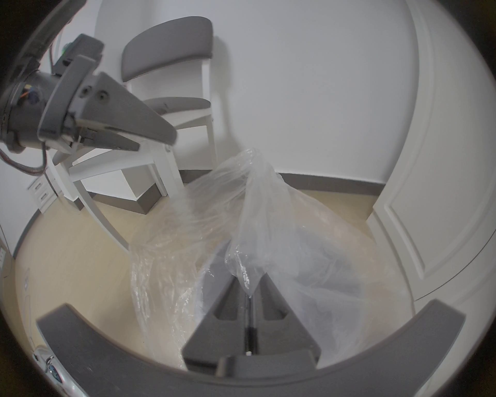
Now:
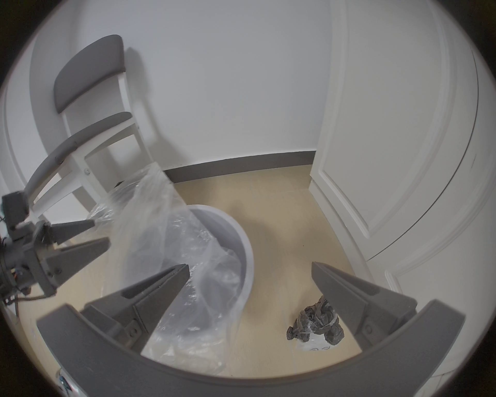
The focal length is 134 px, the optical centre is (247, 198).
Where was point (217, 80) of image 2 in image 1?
[302, 93]
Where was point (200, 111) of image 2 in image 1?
[278, 119]
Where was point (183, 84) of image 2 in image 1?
[268, 88]
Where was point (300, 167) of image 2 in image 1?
[357, 196]
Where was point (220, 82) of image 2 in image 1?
[304, 95]
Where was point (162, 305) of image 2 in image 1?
on the gripper
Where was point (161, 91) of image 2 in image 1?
[242, 89]
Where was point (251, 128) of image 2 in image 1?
[323, 148]
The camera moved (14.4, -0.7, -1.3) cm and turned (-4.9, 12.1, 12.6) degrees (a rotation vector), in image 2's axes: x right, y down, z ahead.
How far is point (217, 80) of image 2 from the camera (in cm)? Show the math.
Same point in image 1: (302, 93)
Lens distortion: too large to triangulate
Estimated depth ≈ 40.3 cm
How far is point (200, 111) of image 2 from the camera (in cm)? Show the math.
Same point in image 1: (278, 119)
Lens distortion: too large to triangulate
Estimated depth ≈ 47.8 cm
